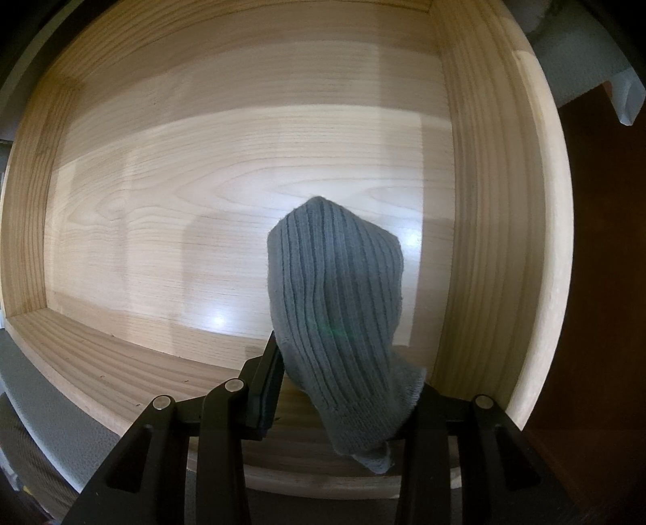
Checking the point at (214, 96) against the point at (199, 411), the one with less depth is the point at (199, 411).
The z-distance from the camera to the point at (198, 312) is 14.2 centimeters.
The range from the camera to the point at (199, 314) is 14.3 centimeters.
As far as I can tell, the point at (235, 133) is 12.4 centimeters from the camera.
Seen from the camera, the point at (386, 448) lies at a depth of 7.2 centimeters.
Between the point at (199, 314) and the point at (431, 126), the distance is 18.4 centimeters.
